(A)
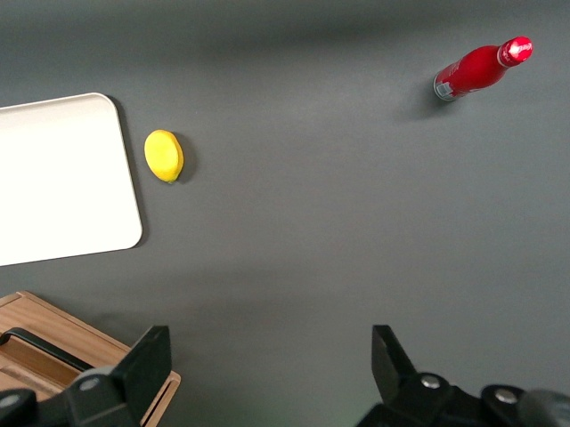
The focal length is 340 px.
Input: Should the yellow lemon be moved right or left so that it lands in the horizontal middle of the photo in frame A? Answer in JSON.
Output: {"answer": "right"}
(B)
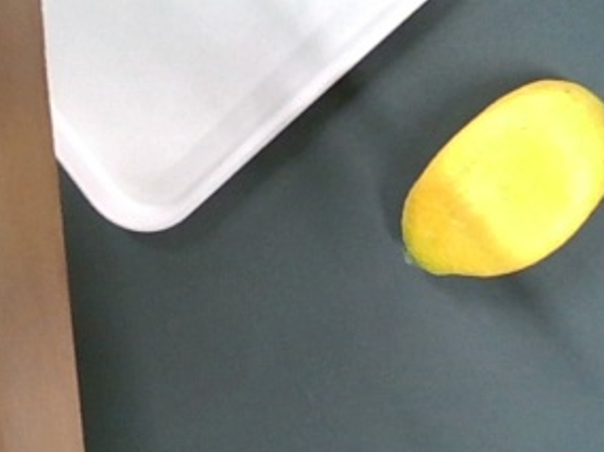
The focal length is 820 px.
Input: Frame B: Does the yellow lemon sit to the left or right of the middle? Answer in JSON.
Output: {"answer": "right"}
